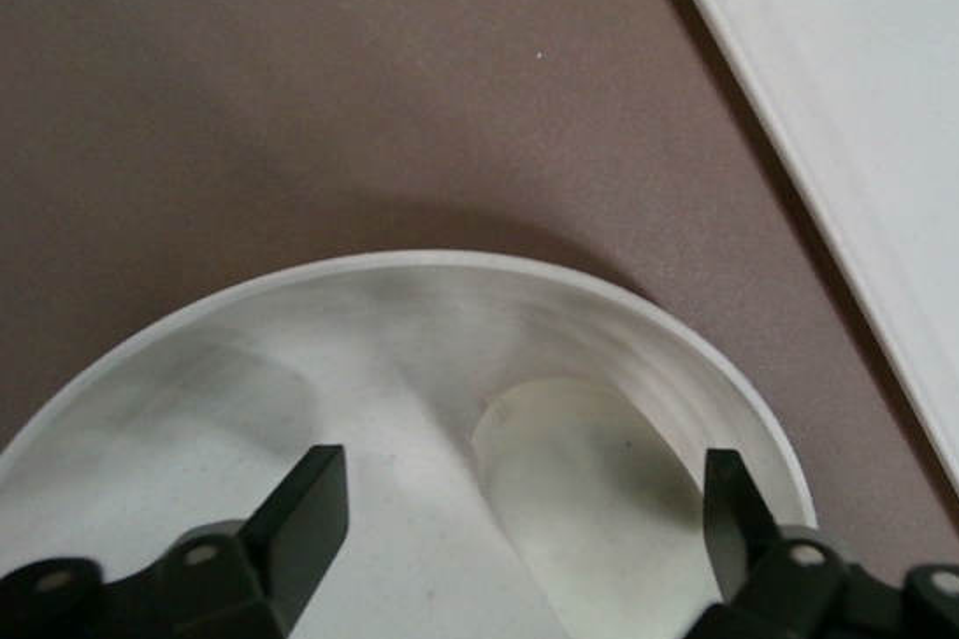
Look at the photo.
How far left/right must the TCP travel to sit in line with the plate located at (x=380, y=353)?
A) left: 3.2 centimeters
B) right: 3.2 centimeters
A
